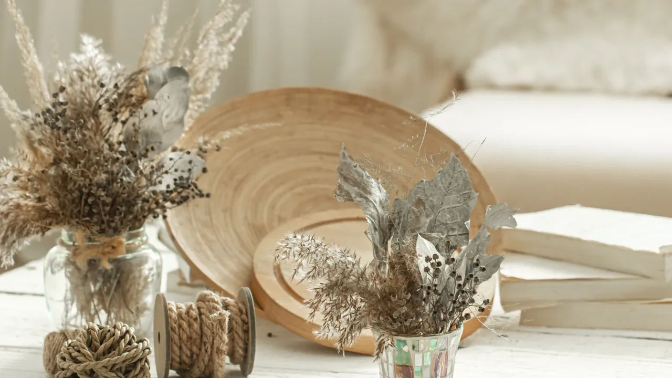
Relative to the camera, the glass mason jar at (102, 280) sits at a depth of 106 centimetres.
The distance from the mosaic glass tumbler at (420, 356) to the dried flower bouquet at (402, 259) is 8 centimetres.
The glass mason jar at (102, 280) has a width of 11 centimetres.
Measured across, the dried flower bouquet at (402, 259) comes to 18 centimetres.
